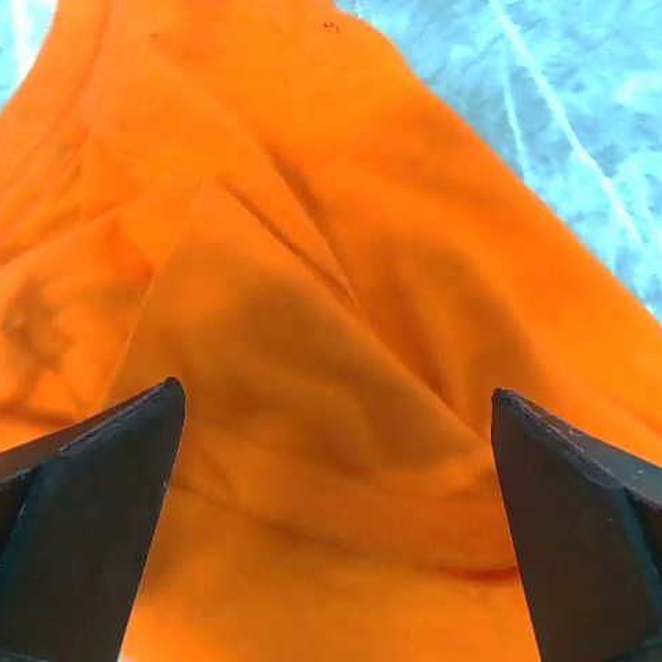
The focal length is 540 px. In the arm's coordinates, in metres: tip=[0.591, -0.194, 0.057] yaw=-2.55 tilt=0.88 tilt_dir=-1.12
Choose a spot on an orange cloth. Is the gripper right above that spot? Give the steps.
Orange cloth: at (222, 193)
Going straight down, the gripper lands at: (327, 390)
Gap right in the image ≈ -0.032 m
Gap up in the image ≈ 0.060 m
Image right, in the arm's axes = (cos(yaw), sin(yaw)) = (cos(-2.55), sin(-2.55)) = (-0.830, -0.558)
Image up, in the arm's axes = (-sin(yaw), cos(yaw)) = (0.558, -0.830)
Move = gap right · image right + gap up · image up = -0.032 · (-0.830, -0.558) + 0.060 · (0.558, -0.830) = (0.060, -0.032) m
Target = tip + move = (0.591, -0.194) + (0.060, -0.032) = (0.651, -0.226) m
Length of the move = √(0.060² + (-0.032)²) = 0.068 m
Lined up (within 0.02 m)? 0.068 ≥ 0.02, so no
